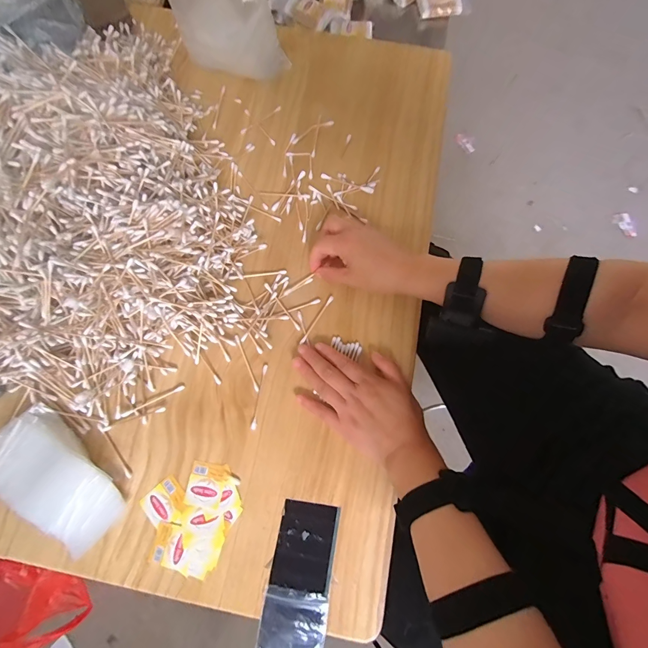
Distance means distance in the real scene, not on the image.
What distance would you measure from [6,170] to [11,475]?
0.31m

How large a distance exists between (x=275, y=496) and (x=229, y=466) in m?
0.06

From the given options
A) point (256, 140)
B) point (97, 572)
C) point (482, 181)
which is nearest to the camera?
point (97, 572)

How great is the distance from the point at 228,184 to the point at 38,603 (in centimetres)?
93.2

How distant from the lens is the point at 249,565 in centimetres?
33.0

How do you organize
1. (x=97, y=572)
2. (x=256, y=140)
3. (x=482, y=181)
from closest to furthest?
(x=97, y=572) → (x=256, y=140) → (x=482, y=181)

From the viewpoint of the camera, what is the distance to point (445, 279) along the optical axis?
0.32m

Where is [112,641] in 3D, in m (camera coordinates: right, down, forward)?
(-0.502, 0.753, 0.766)

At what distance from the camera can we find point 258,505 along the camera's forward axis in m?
0.35

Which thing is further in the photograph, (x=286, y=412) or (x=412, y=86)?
(x=412, y=86)

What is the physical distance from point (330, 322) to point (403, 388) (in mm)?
115

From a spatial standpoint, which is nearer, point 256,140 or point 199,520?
point 199,520

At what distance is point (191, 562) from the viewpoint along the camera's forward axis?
1.089 feet

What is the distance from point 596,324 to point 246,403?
0.35 m

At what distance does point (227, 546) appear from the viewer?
1.101 feet

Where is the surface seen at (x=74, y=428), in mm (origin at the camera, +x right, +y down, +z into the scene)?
(-280, 117, 363)

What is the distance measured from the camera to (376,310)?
396 millimetres

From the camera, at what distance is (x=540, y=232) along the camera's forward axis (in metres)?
1.02

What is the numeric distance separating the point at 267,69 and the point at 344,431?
528mm

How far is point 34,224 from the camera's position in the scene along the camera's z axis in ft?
1.08

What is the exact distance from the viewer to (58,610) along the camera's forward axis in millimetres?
684

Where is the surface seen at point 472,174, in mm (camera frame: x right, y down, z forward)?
(488, -489, 1058)

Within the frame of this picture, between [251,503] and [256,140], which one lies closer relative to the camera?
[251,503]
